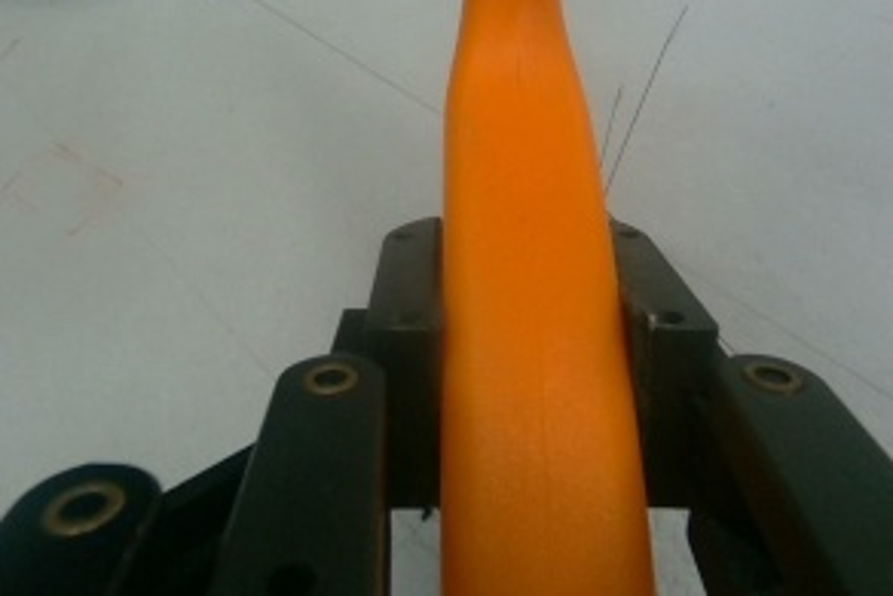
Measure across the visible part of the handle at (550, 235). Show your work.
Real size ~ 2.3 cm
Endpoints: (445, 239), (610, 233)
Size in the image = sqrt((610 - 445)**2 + (239 - 233)**2) = 165 px
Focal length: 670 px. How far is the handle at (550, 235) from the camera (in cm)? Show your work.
Depth = focal length * real size / size in the image = 670 * 2.3 / 165 = 9.3 cm
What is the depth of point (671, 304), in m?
0.082
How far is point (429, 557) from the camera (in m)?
0.141
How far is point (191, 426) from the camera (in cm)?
17.1
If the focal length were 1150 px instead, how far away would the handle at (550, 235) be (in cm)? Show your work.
Depth = focal length * real size / size in the image = 1150 * 2.3 / 165 = 16.0 cm
